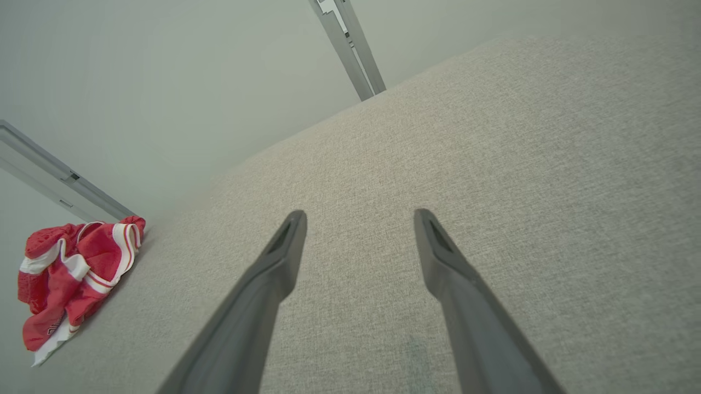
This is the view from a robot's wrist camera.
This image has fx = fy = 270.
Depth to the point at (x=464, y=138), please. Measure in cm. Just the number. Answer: 24.6
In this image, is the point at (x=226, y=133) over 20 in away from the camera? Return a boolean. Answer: True
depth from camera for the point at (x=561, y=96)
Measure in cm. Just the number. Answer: 22.7
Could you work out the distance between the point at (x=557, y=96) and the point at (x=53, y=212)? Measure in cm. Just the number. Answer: 120.9
